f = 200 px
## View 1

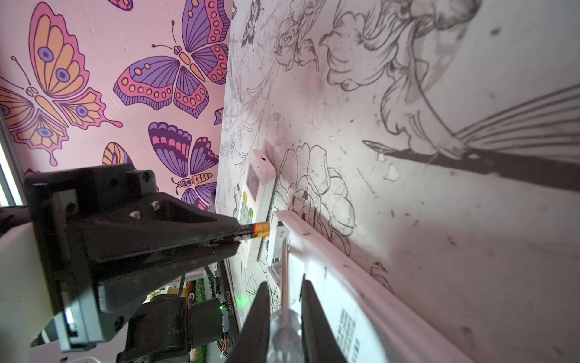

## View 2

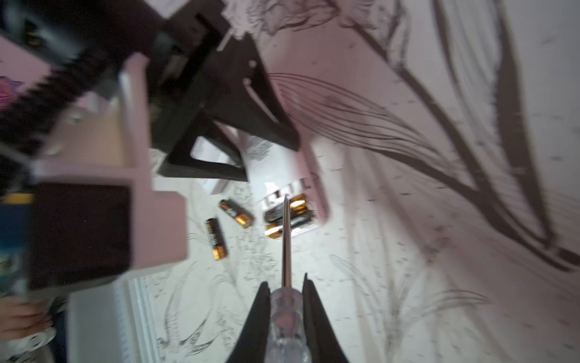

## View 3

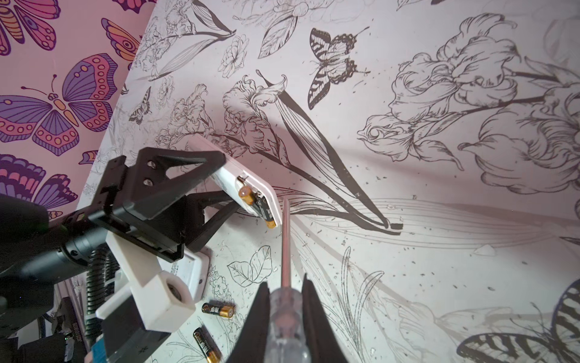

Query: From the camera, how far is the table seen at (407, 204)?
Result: 168 millimeters
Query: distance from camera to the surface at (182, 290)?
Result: 158 millimeters
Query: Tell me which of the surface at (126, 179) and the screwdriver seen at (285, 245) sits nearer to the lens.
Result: The screwdriver seen at (285, 245)
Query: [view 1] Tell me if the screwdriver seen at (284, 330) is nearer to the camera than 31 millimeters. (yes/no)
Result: No
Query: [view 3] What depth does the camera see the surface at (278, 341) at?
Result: 62 millimeters
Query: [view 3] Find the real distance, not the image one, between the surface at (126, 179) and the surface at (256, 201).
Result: 109 millimeters
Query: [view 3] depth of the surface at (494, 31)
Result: 160 millimeters
